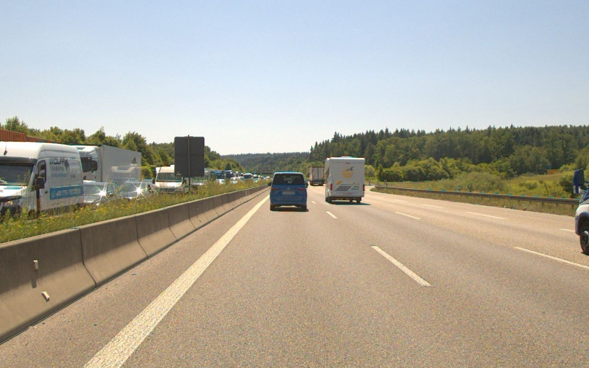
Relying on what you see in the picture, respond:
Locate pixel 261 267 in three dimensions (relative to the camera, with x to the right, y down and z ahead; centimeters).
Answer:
(-55, 134, 1129)

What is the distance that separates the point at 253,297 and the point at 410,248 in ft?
22.4

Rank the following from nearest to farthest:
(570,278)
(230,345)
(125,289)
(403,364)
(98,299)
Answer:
(403,364) < (230,345) < (98,299) < (125,289) < (570,278)

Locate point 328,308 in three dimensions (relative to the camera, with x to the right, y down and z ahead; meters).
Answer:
(0.39, 1.38, 7.75)

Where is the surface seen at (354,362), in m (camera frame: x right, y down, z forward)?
(0.50, 1.42, 5.56)

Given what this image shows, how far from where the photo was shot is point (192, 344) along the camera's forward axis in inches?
237

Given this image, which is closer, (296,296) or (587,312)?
(587,312)

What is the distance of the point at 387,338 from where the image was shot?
637cm

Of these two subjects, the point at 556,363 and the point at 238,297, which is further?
the point at 238,297

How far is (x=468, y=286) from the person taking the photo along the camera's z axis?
9.58 metres

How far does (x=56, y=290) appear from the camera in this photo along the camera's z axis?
770 centimetres

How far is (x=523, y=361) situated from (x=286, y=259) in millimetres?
7128

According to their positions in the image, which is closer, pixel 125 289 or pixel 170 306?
pixel 170 306

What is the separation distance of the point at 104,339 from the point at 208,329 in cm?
101

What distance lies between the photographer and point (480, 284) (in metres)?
9.61

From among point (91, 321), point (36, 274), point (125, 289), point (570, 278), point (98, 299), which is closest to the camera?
point (91, 321)

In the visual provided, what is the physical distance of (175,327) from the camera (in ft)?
22.1

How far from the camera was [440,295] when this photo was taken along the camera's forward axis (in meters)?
8.65

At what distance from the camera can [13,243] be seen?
688cm

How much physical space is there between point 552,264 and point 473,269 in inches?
67.0

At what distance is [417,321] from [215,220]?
1679cm

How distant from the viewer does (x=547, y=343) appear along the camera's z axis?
6118 millimetres

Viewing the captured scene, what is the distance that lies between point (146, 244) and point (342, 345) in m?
7.63
